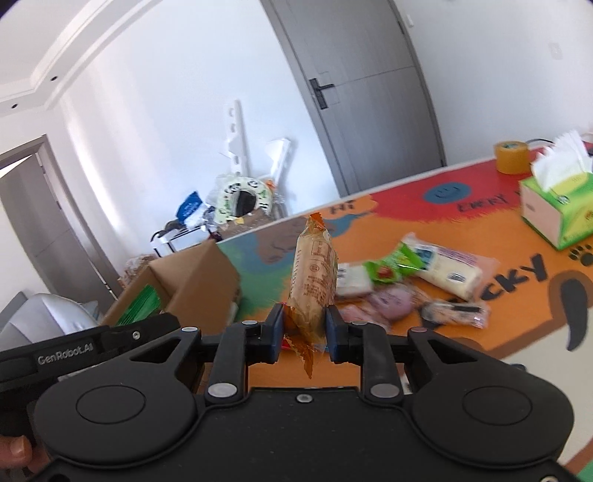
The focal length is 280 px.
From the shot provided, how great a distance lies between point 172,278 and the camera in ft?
1.389

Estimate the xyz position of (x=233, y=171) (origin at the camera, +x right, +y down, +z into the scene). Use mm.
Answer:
(-512, -525, 1894)

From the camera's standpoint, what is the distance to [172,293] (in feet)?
1.442

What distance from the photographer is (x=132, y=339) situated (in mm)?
126

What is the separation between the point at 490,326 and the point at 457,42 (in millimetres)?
1362

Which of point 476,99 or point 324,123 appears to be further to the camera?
point 324,123

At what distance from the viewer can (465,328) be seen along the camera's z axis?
222 mm

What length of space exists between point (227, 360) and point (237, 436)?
0.095ft

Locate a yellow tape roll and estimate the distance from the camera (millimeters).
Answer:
(513,157), 401 millimeters

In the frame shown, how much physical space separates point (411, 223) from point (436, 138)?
68.12 inches

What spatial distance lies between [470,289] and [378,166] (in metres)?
1.819

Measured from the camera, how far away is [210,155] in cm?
193.6

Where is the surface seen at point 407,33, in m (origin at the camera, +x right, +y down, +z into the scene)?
(0.698, -1.437, 1.373)

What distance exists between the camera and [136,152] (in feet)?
6.344

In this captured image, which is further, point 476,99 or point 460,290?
point 476,99

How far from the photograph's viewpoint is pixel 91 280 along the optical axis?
7.240 feet

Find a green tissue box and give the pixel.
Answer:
[556,207]

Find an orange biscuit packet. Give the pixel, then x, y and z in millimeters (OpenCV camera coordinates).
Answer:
[313, 285], at (4, 20, 136)

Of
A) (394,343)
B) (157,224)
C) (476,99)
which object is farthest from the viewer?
(157,224)

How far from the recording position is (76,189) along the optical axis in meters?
2.003
